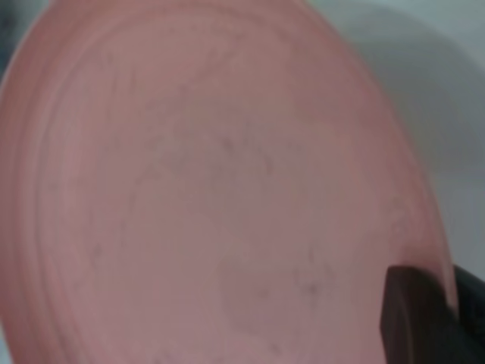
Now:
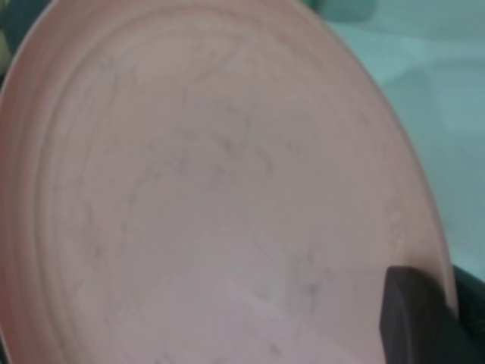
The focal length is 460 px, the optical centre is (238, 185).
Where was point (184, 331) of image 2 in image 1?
out of view
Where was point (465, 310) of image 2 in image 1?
on the gripper
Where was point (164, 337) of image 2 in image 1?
out of view
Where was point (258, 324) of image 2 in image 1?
out of view
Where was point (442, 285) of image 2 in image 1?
on the gripper
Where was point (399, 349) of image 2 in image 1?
on the gripper
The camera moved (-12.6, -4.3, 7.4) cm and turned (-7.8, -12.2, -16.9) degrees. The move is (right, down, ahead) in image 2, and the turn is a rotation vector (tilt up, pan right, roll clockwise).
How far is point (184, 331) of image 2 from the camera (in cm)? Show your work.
Match in image 1: out of view, so can't triangulate
Depth by eye ≈ 17.4 cm
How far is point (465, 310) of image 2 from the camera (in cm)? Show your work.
Match in image 1: it moves with the camera, so can't triangulate
Depth by eye ≈ 11.1 cm
